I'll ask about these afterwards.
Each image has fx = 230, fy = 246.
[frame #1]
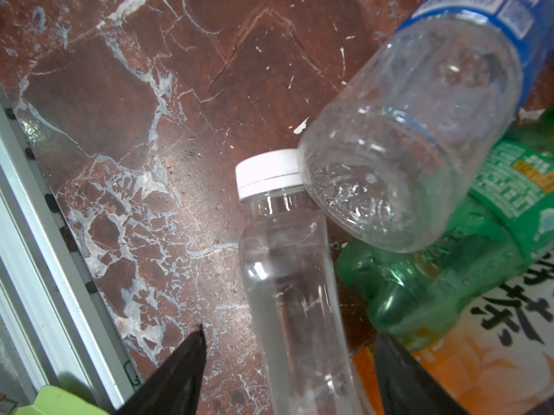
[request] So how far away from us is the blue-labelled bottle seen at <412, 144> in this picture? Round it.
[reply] 3 inches.
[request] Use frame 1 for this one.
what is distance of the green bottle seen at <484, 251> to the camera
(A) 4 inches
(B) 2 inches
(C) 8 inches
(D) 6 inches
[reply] (A) 4 inches
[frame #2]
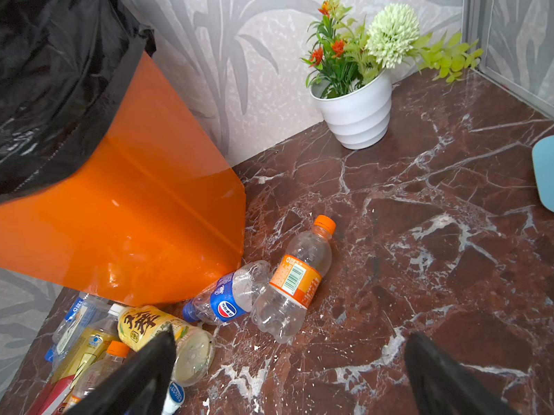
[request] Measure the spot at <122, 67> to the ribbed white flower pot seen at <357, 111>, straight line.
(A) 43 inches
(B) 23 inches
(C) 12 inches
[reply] (C) 12 inches
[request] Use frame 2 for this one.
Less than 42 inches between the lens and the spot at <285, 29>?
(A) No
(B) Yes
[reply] (B) Yes
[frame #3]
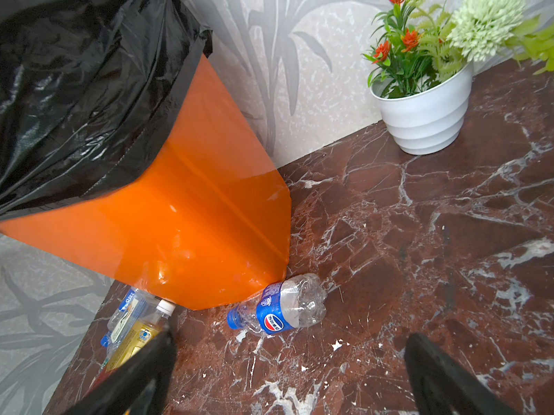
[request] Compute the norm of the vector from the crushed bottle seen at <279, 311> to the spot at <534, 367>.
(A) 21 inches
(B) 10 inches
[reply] (B) 10 inches
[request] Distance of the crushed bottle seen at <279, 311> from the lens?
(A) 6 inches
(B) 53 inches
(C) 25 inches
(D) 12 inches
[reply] (D) 12 inches
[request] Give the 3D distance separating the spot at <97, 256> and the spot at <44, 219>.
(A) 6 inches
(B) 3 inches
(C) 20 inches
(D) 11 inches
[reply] (B) 3 inches
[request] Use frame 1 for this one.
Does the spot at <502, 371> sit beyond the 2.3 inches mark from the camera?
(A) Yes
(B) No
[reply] (A) Yes
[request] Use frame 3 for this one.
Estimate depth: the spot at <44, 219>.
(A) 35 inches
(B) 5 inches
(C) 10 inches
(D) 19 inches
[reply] (C) 10 inches
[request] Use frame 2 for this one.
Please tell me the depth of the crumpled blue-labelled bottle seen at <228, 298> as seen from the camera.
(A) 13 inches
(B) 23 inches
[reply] (A) 13 inches
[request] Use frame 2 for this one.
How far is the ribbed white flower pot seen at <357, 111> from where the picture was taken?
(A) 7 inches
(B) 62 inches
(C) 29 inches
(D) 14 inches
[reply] (D) 14 inches
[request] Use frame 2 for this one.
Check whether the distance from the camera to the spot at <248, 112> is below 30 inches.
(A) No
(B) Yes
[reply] (B) Yes
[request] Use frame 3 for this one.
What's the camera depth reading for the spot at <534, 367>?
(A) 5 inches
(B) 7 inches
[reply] (B) 7 inches
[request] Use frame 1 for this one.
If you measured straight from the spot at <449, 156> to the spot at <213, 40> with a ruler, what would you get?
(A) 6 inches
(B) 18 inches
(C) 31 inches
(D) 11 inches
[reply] (A) 6 inches
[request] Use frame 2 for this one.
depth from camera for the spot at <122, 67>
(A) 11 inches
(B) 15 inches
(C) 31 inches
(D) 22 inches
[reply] (A) 11 inches
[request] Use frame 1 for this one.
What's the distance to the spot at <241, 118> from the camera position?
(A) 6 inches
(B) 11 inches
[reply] (A) 6 inches
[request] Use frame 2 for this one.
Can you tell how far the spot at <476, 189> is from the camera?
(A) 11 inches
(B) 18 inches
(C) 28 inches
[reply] (A) 11 inches
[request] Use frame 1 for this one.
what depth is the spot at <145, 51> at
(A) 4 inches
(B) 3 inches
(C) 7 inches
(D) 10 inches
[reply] (C) 7 inches
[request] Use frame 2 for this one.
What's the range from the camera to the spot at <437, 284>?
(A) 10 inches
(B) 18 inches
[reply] (A) 10 inches
